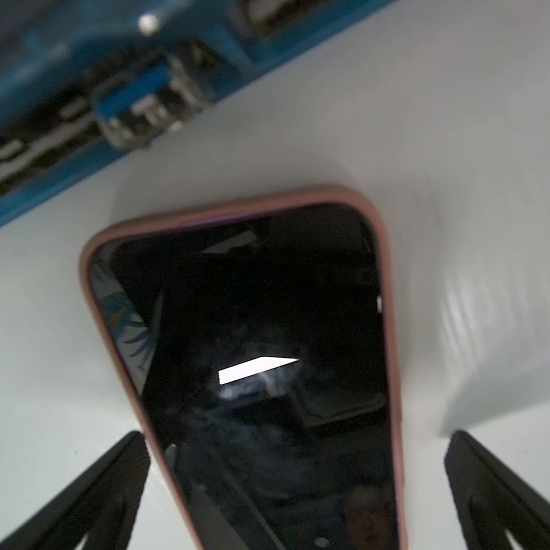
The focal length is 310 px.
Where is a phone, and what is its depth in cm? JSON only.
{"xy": [239, 296], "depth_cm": 7.9}
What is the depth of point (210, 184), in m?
0.079
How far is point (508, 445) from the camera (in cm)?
10.2
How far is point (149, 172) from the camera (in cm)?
7.8
